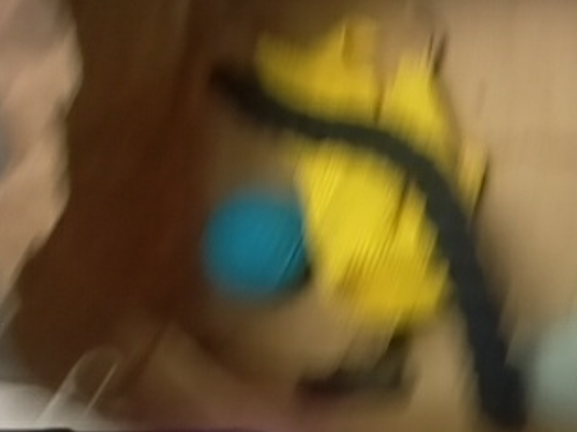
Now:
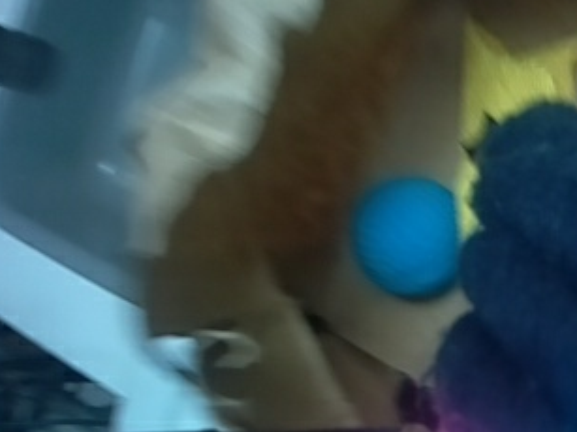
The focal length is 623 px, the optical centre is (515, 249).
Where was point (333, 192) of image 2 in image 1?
[184, 221]
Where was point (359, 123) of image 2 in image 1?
[184, 154]
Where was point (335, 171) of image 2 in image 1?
[179, 203]
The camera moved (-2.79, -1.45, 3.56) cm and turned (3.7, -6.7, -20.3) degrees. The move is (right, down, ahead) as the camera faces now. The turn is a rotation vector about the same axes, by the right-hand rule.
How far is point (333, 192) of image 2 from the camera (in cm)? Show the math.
Match in image 1: (184, 221)
Lens distortion: too large to triangulate
Depth: about 21.6 cm
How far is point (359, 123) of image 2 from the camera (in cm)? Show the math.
Match in image 1: (184, 154)
Lens distortion: too large to triangulate
Depth: about 21.4 cm
